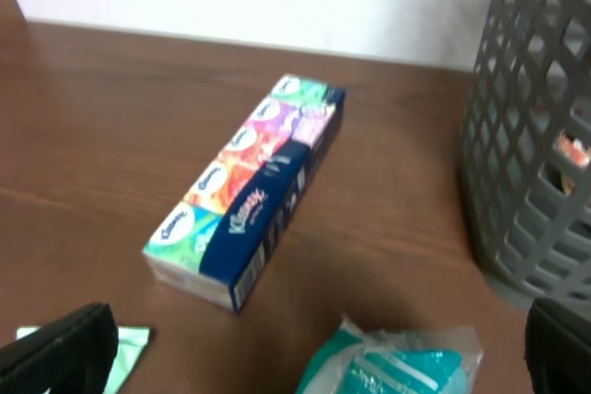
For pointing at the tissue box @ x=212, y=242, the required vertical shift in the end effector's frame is down.
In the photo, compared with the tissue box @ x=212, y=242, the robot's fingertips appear lower.
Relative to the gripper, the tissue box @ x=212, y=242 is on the left.
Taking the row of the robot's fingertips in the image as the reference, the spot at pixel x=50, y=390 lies below it.
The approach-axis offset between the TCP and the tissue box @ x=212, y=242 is 6.8 inches.
